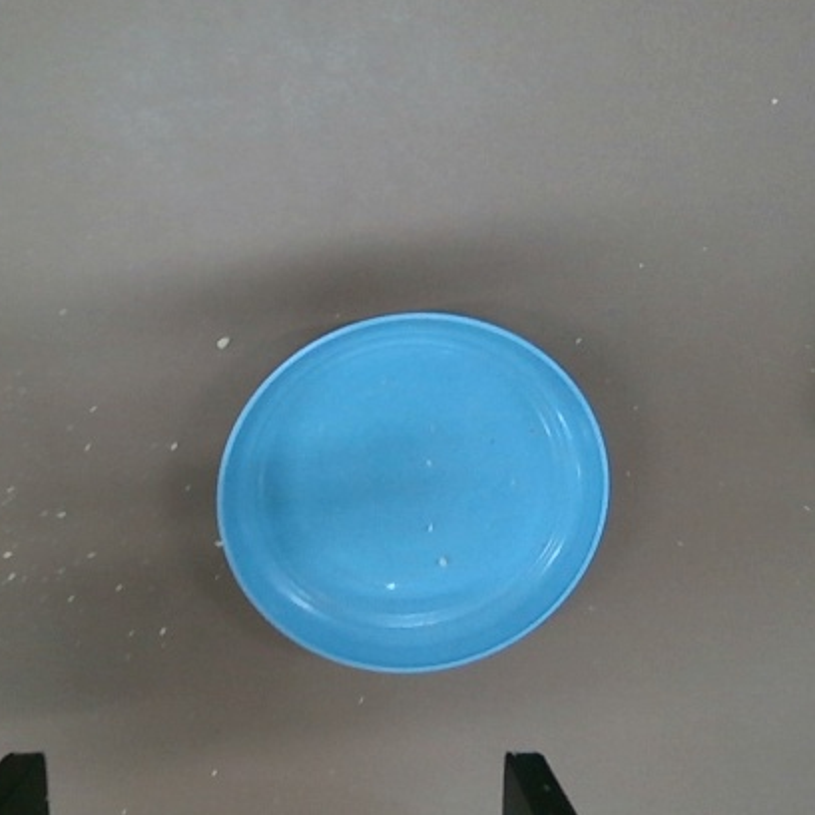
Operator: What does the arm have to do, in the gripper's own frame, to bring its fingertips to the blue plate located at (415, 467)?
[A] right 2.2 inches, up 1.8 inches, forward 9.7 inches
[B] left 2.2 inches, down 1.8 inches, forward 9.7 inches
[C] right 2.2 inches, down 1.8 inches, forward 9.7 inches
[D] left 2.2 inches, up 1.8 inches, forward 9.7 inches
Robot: [A]
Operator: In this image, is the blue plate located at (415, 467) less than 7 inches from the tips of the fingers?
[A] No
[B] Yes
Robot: [A]
